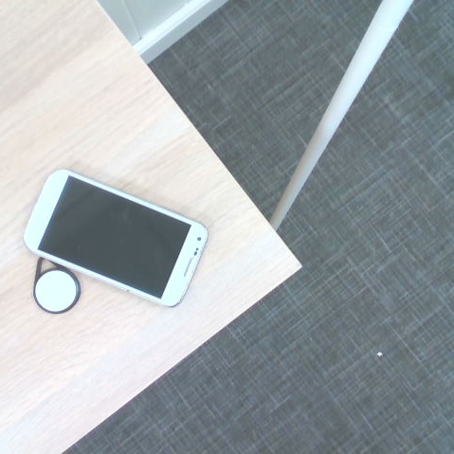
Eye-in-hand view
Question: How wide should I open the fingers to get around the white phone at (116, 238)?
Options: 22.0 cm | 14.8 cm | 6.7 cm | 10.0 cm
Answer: 6.7 cm

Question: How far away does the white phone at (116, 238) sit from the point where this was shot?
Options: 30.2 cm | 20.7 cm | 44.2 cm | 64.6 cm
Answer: 44.2 cm

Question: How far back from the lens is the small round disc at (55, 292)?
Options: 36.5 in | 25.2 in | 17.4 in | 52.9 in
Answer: 17.4 in

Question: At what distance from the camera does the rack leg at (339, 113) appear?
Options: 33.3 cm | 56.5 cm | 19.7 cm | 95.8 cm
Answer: 56.5 cm

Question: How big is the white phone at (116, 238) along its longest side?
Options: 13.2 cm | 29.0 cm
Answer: 13.2 cm

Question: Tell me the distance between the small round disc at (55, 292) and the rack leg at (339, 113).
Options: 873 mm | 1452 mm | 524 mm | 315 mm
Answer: 315 mm

